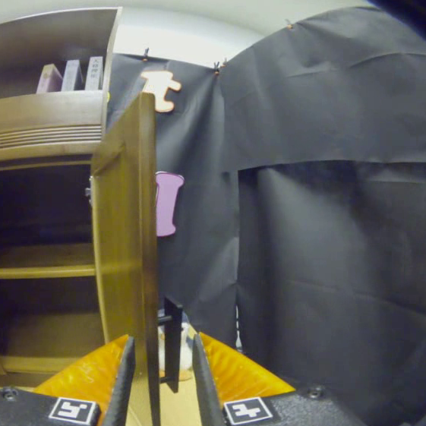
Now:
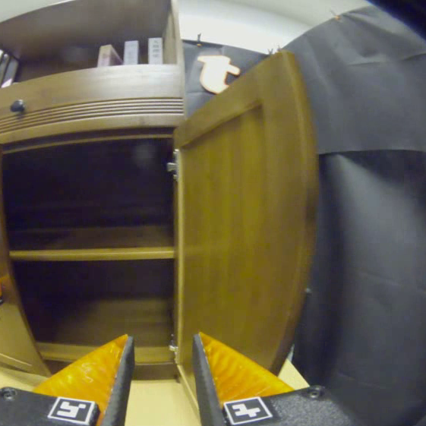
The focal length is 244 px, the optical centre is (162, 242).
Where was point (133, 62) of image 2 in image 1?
[70, 84]
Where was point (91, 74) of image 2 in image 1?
[28, 95]
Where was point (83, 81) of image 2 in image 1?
[17, 108]
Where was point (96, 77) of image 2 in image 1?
[32, 99]
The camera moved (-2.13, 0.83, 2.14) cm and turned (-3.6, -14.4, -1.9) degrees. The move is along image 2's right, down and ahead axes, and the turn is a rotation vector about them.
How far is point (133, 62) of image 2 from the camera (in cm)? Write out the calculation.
In image 1: (70, 84)
Lens distortion: too large to triangulate
Depth ≈ 30.7 cm
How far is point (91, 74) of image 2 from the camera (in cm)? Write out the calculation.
In image 1: (28, 95)
Lens distortion: too large to triangulate
Depth ≈ 29.4 cm
